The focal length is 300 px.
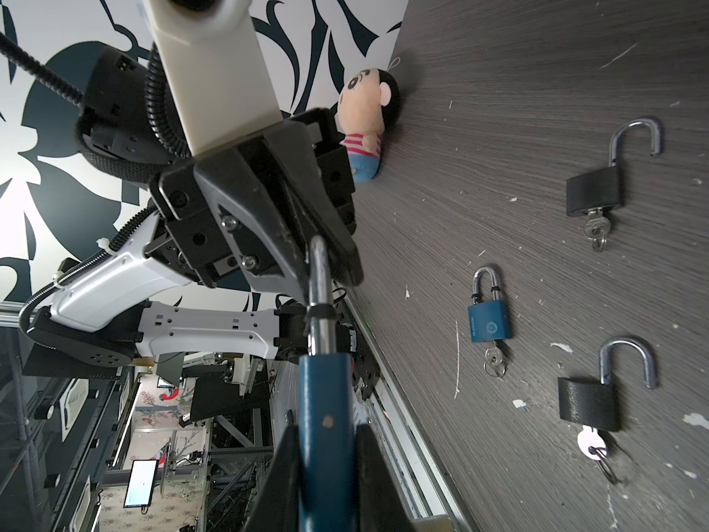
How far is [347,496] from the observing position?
0.225 feet

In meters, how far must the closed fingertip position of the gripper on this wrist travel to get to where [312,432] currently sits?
0.026

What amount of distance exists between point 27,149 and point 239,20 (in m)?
0.686

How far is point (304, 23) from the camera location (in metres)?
0.580

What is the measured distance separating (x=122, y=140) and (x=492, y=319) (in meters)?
0.323

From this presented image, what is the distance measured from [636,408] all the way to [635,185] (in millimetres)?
141

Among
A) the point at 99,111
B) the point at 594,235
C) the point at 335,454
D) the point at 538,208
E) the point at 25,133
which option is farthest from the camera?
the point at 25,133

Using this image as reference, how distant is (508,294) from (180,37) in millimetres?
306

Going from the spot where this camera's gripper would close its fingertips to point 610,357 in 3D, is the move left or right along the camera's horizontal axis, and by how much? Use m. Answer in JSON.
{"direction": "right", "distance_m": 0.188}

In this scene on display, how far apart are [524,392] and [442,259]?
16.2 centimetres

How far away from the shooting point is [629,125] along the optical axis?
0.237 meters

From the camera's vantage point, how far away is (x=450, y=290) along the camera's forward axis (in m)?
0.366

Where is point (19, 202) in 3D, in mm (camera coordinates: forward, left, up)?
(519, 655, 118)

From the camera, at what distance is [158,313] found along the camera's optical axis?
40.3 centimetres

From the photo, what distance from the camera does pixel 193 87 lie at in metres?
0.122

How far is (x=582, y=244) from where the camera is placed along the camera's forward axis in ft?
0.831

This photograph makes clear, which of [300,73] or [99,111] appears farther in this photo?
[300,73]

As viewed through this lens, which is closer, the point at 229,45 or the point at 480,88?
the point at 229,45

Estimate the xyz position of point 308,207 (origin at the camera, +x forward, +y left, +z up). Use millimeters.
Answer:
(110, 18, 20)

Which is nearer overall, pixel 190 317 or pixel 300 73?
pixel 190 317

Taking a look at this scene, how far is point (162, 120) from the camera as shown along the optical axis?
15.8 centimetres

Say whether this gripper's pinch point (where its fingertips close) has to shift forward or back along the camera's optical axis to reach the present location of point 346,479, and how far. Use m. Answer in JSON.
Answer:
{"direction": "back", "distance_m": 0.024}

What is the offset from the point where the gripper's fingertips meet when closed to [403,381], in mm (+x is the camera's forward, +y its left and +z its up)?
(324, -75, -98)

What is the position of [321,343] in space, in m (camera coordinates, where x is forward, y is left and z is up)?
(0.080, 0.009, -0.020)

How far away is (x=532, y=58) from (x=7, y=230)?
0.907 m

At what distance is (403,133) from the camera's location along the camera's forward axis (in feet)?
1.678

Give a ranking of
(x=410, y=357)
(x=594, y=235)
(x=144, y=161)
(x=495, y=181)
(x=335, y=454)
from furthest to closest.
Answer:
(x=410, y=357) → (x=495, y=181) → (x=594, y=235) → (x=144, y=161) → (x=335, y=454)
